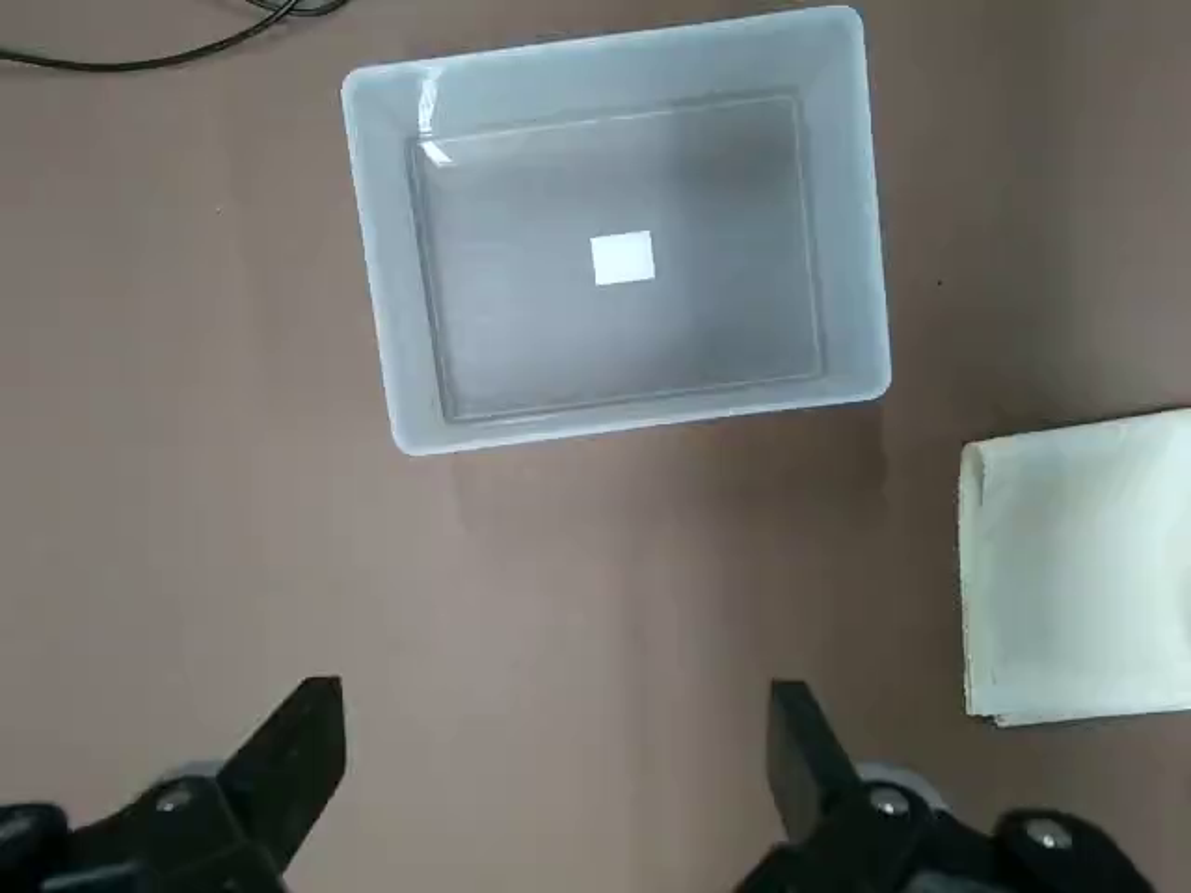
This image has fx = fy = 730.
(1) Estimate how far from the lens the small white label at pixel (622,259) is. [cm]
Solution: Around 55.4 cm.
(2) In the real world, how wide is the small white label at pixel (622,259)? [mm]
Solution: Around 46 mm across.
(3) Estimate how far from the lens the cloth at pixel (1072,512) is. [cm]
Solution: It's roughly 55.3 cm from the lens.
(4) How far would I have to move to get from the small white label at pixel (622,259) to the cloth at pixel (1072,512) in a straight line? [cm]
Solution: That's roughly 39.8 cm.
